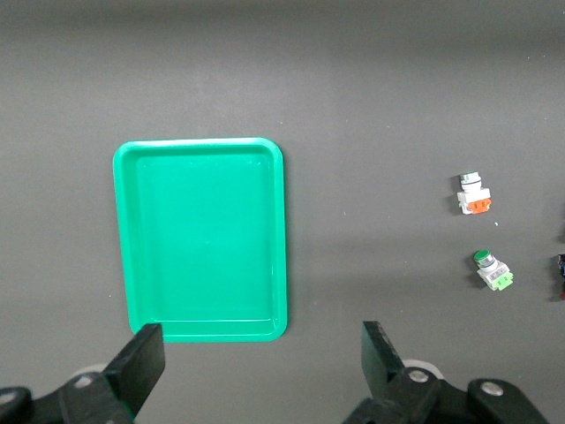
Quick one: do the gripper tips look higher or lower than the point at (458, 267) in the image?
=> Lower
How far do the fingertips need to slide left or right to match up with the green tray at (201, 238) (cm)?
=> Left by 12.9 centimeters
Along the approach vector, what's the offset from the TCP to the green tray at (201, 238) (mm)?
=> Approx. 405 millimeters
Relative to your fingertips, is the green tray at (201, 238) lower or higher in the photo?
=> Higher
